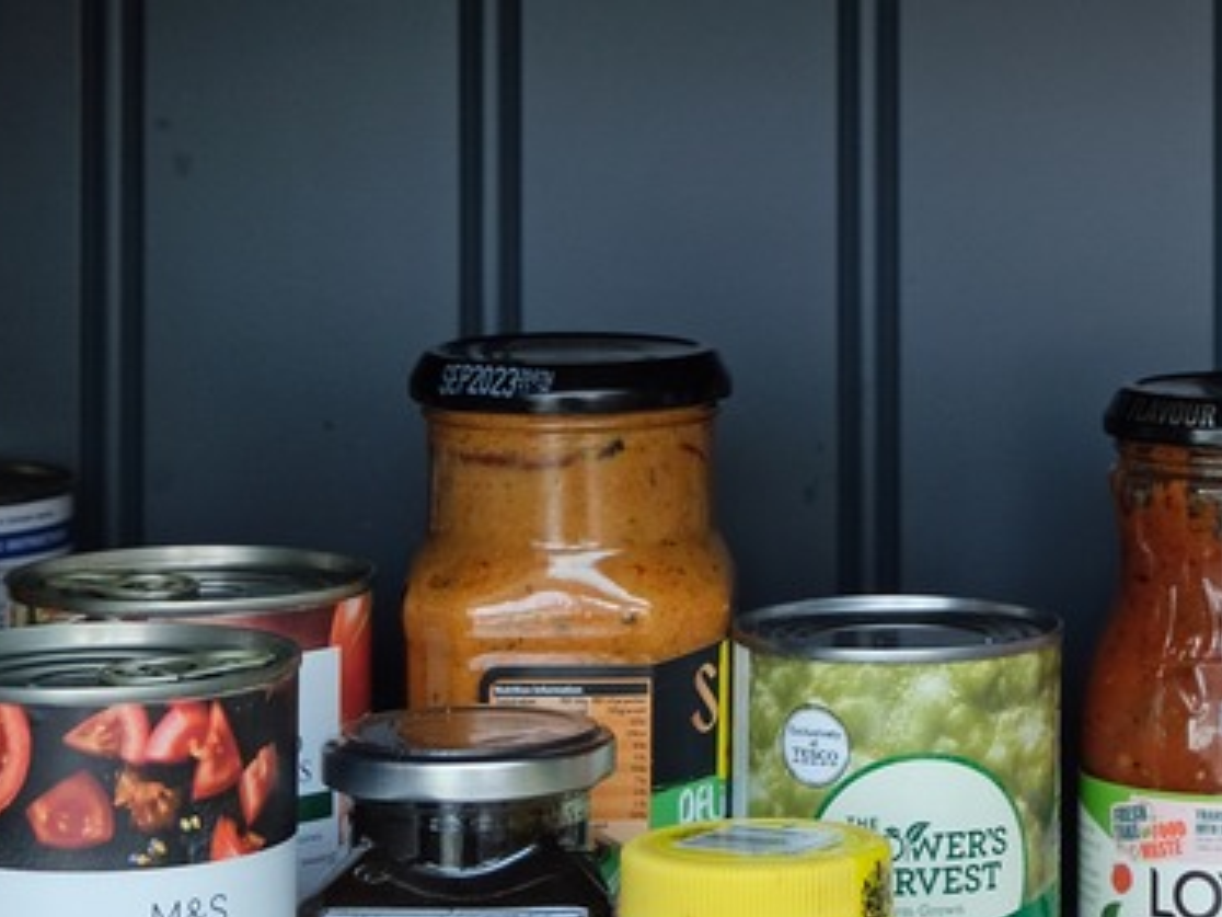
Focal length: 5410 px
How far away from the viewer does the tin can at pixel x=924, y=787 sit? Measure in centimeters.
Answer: It's roughly 120.8 cm from the lens.
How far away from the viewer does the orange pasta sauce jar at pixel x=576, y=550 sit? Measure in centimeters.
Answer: It's roughly 123.4 cm from the lens.
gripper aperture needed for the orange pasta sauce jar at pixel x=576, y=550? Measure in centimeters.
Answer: roughly 7.2 cm
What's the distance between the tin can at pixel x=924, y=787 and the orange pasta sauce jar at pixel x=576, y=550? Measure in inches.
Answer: 4.0 in
